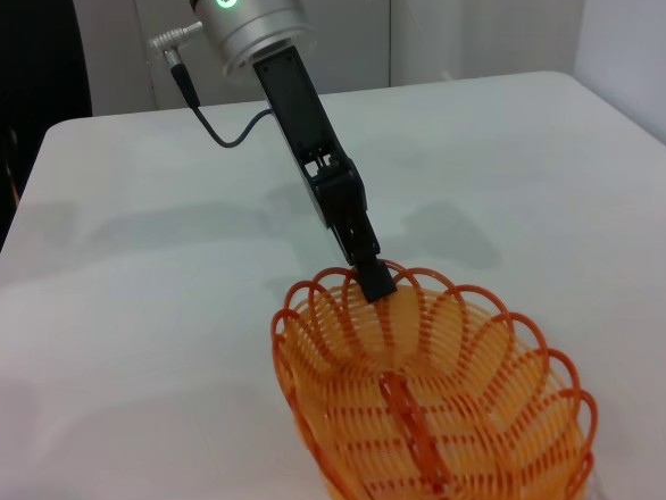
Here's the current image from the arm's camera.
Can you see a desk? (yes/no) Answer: Yes
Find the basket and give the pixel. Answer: (x=434, y=405)
